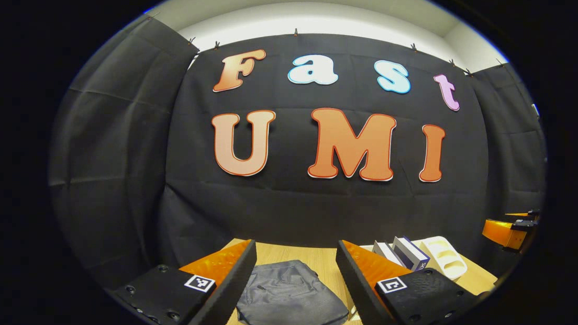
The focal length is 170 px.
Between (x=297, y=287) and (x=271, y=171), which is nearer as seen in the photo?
(x=297, y=287)

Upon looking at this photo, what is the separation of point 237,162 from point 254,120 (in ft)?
0.549

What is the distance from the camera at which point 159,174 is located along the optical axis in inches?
20.76

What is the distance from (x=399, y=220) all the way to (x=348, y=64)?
0.639m

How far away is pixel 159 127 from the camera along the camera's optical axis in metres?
0.511

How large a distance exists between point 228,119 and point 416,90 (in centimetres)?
69.8

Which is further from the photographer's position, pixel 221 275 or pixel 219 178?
pixel 219 178

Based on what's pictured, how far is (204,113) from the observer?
56.0 cm

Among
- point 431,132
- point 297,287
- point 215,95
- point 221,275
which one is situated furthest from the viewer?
point 215,95

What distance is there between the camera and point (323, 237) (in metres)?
0.511

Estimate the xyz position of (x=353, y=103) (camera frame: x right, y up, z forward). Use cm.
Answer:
(19.9, 21.3, 46.6)

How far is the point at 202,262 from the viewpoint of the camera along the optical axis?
8.2cm

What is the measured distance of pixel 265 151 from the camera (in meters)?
0.524

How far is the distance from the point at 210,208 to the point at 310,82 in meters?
0.602

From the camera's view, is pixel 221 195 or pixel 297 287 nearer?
pixel 297 287

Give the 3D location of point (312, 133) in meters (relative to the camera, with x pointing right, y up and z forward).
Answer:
(0.070, 0.100, 0.500)

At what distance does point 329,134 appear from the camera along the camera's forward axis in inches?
18.93

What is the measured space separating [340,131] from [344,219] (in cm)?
31.9

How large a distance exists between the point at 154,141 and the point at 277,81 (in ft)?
1.739

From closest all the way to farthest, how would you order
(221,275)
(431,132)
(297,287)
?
1. (221,275)
2. (297,287)
3. (431,132)

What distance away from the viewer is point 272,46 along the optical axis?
517 mm

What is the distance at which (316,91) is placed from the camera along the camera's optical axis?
0.486 m

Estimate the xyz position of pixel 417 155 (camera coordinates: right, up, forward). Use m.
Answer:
(0.431, 0.034, 0.444)
